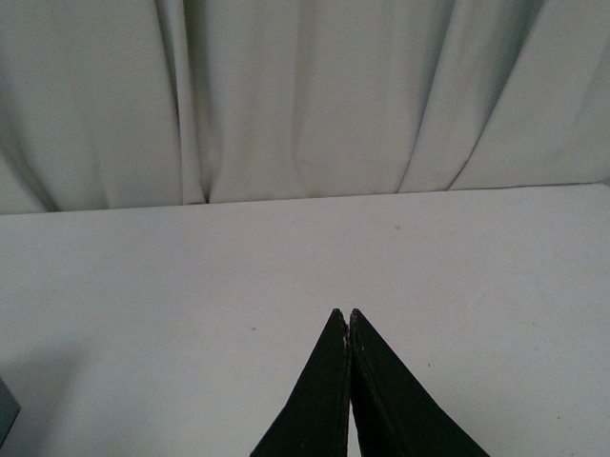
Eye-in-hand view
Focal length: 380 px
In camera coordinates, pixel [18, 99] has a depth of 17 inches.
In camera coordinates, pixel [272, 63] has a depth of 17 inches.
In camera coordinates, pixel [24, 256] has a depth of 17 inches.
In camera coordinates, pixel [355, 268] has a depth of 17 inches.
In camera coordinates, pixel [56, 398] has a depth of 11 inches.
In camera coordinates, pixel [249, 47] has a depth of 16 inches.
